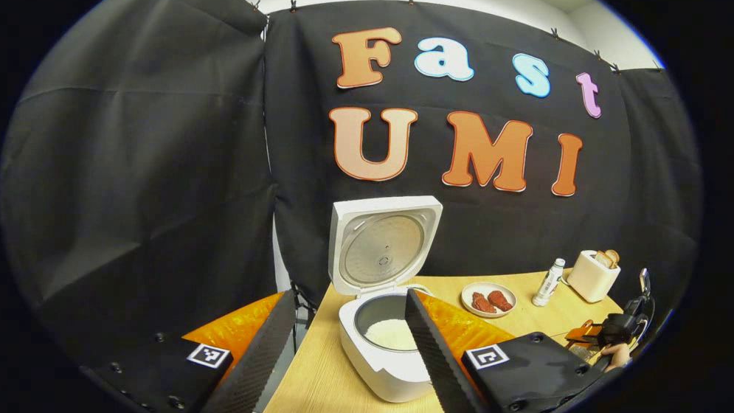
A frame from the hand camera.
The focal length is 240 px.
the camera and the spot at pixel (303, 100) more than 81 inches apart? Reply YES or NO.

NO

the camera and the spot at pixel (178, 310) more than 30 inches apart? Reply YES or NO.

NO

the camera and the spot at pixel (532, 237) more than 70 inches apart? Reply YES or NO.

NO

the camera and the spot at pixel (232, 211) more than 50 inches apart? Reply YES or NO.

NO

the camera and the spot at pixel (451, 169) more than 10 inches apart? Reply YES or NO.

YES

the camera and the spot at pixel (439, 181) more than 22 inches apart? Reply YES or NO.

YES

